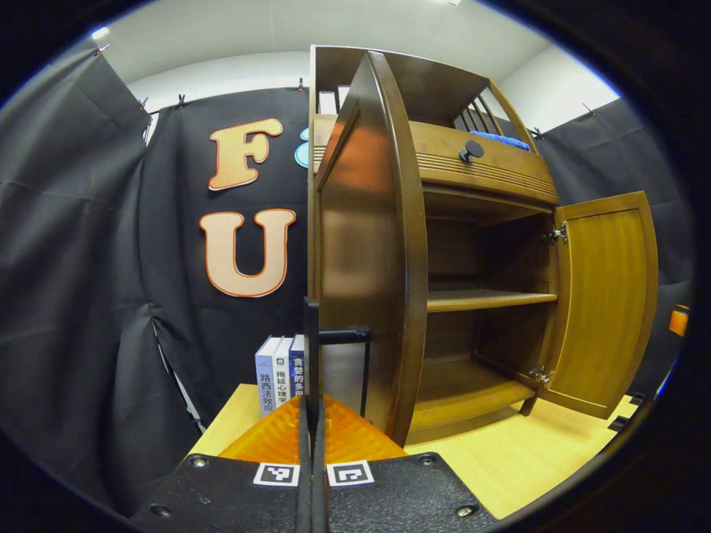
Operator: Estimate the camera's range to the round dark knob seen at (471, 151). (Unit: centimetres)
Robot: 36.9
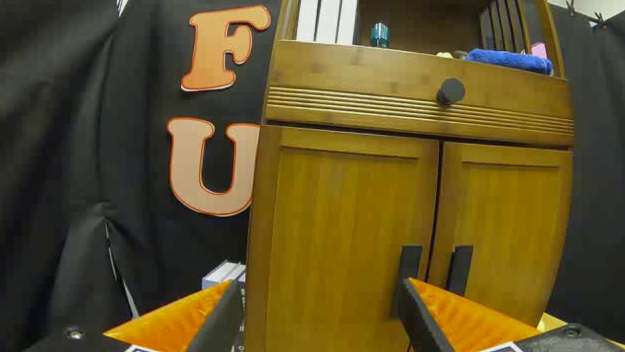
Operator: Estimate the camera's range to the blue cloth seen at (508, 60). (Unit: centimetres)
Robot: 48.8
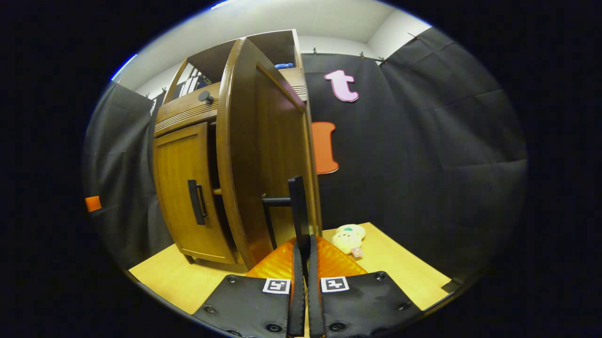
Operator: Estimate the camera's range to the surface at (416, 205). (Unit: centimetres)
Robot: 72.3
